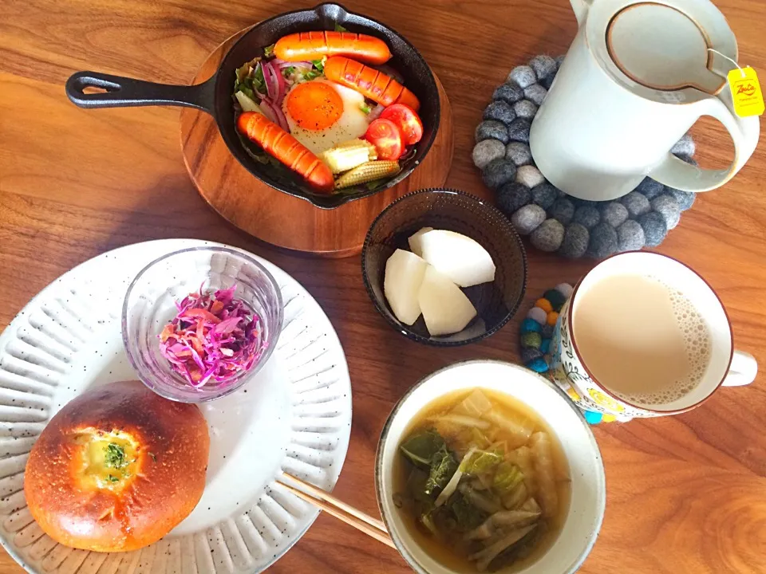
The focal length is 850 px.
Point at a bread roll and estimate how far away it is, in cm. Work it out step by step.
Pixel: (116, 469)
Opposite edges: (32, 513), (204, 421)
Span in the image = sqrt((204 - 32)**2 + (513 - 421)**2) = 195 px
Real span ~ 11.5 cm
Depth = focal length * real span / span in the image = 850 * 11.5 / 195 = 50.1 cm
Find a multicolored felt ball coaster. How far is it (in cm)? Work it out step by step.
Pixel: (543, 336)
Opposite edges: (535, 302), (591, 423)
Span in the image = sqrt((591 - 535)**2 + (423 - 302)**2) = 133 px
Real span ~ 9.0 cm
Depth = focal length * real span / span in the image = 850 * 9.0 / 133 = 57.5 cm
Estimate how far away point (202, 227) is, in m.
0.589
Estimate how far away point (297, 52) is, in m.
0.621
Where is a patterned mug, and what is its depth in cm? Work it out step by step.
Pixel: (600, 390)
Opposite edges: (550, 351), (731, 334)
Span in the image = sqrt((731 - 550)**2 + (351 - 334)**2) = 182 px
Real span ~ 11.1 cm
Depth = focal length * real span / span in the image = 850 * 11.1 / 182 = 51.8 cm
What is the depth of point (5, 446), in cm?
52.1
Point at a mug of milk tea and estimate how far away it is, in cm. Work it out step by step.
Pixel: (645, 339)
Opposite edges: (554, 332), (755, 359)
Span in the image = sqrt((755 - 554)**2 + (359 - 332)**2) = 203 px
Real span ~ 12.7 cm
Depth = focal length * real span / span in the image = 850 * 12.7 / 203 = 53.2 cm
